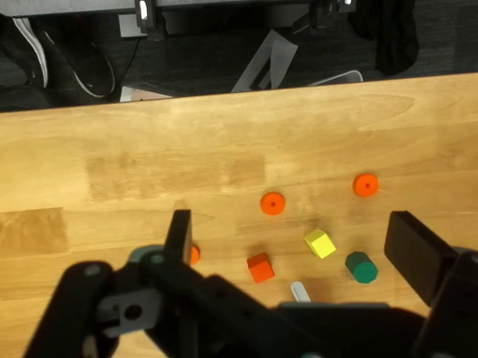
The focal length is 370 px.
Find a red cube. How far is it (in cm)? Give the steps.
Pixel: (261, 269)
Edges: (255, 255), (265, 281)
Size in pixels = sqrt((265 - 255)**2 + (281 - 255)**2) = 28 px
Physical size ~ 4.2 cm
Distance from the camera = focal length * physical size / size in pixels = 370 * 4.2 / 28 = 55.5 cm
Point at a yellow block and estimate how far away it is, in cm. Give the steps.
Pixel: (320, 243)
Edges: (312, 231), (328, 255)
Size in pixels = sqrt((328 - 312)**2 + (255 - 231)**2) = 29 px
Physical size ~ 4.4 cm
Distance from the camera = focal length * physical size / size in pixels = 370 * 4.4 / 29 = 56.1 cm
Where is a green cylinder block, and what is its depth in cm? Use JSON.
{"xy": [362, 269], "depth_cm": 57.0}
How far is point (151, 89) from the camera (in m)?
1.259
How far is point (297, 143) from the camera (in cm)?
54.9
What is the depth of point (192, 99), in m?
0.525
